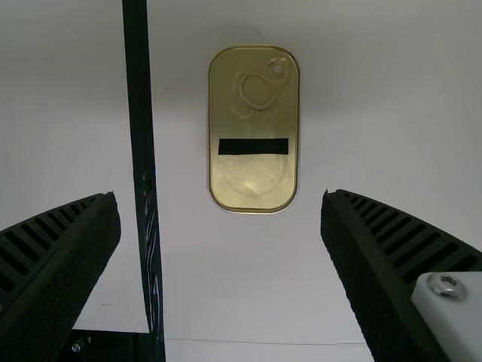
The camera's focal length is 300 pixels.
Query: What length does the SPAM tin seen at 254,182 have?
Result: 100 millimeters
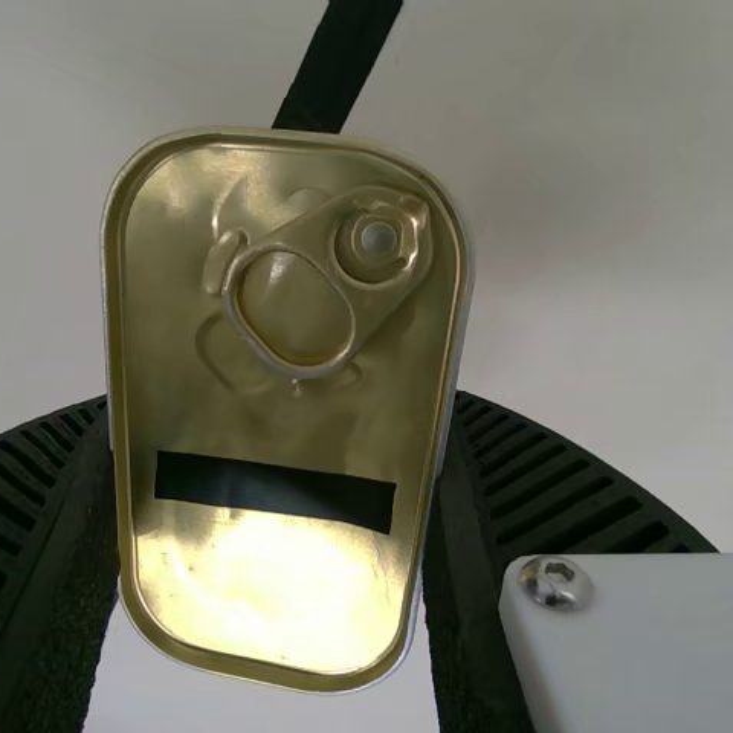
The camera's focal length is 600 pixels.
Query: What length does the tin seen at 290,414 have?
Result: 90 millimeters
